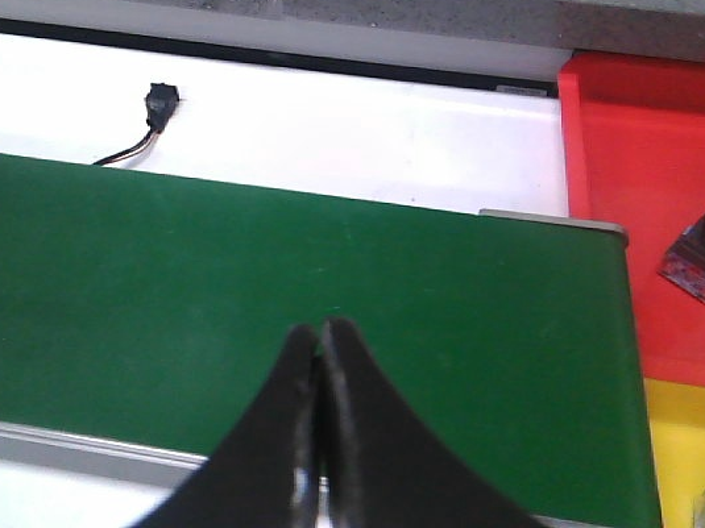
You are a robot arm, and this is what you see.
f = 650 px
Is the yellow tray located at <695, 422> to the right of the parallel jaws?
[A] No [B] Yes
B
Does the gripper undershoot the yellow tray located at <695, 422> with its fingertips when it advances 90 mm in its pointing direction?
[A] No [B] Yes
B
